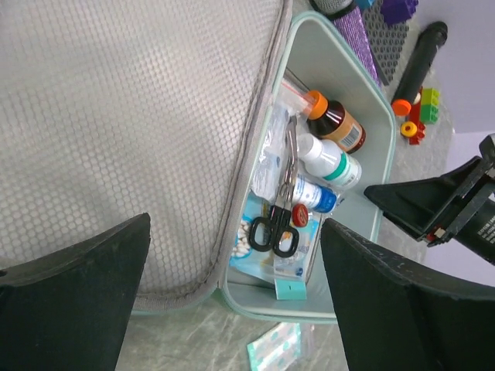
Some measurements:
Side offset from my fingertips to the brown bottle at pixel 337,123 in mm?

Right: 104 mm.

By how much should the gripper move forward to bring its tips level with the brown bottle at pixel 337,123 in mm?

188 mm.

